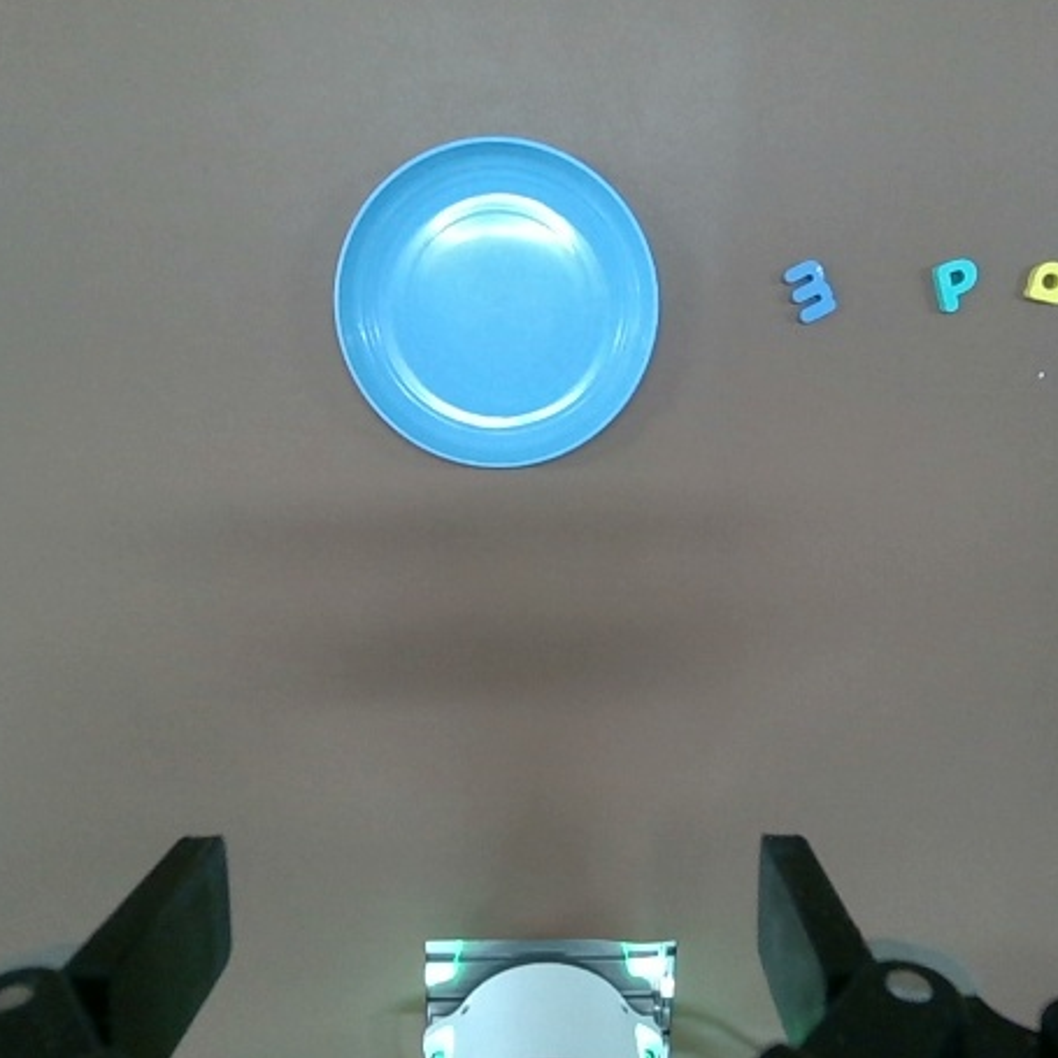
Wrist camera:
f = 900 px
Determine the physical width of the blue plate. Probably around 0.196 m.
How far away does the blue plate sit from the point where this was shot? 0.566 m from the camera.
